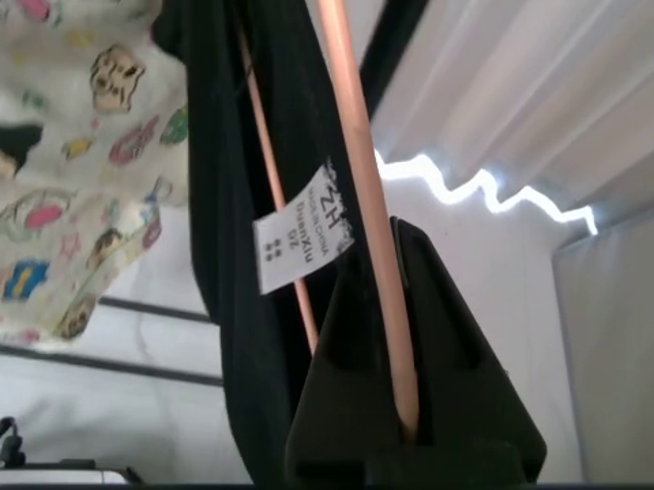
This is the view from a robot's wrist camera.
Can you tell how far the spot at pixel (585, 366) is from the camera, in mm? 1214 mm, roughly.
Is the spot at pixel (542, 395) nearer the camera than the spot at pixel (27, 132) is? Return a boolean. false
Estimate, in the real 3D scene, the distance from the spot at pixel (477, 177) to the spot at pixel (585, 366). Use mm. They're about 664 mm apart.
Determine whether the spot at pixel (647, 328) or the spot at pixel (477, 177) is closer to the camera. The spot at pixel (647, 328) sits closer.
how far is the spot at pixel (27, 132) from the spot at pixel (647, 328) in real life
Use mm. 1289 mm or so.
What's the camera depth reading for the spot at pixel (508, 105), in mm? Close to 1150 mm.
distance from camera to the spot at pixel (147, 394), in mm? Estimated at 1027 mm.
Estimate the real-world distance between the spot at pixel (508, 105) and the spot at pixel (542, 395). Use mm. Roughly 817 mm in a straight line.
